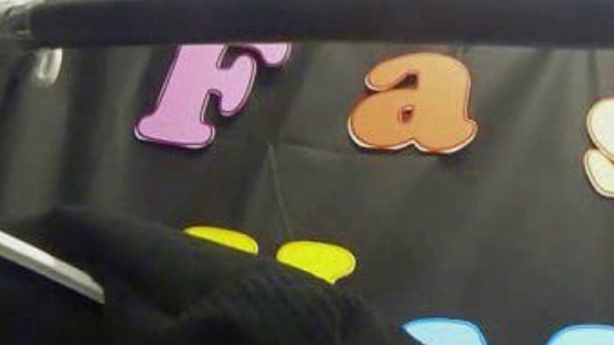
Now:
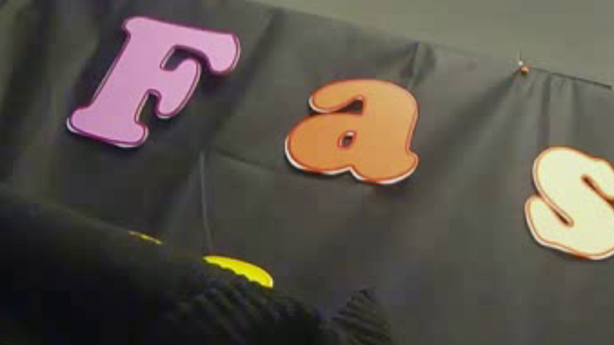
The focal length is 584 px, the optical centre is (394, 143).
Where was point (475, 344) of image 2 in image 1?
[549, 297]
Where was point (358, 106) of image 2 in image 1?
[413, 80]
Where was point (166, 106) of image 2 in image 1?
[228, 103]
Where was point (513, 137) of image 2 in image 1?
[564, 93]
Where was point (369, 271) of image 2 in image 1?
[443, 238]
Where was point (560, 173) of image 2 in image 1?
[613, 123]
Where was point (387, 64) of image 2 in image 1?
[434, 36]
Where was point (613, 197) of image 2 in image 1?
out of view
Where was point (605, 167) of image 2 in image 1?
out of view
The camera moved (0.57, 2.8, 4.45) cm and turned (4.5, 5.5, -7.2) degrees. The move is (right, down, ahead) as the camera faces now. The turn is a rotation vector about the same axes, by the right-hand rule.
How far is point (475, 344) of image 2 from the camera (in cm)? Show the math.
Same point in image 1: (549, 297)
Lens distortion: too large to triangulate
Depth ≈ 74.6 cm
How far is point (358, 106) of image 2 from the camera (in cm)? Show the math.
Same point in image 1: (413, 80)
Lens distortion: too large to triangulate
Depth ≈ 102.0 cm
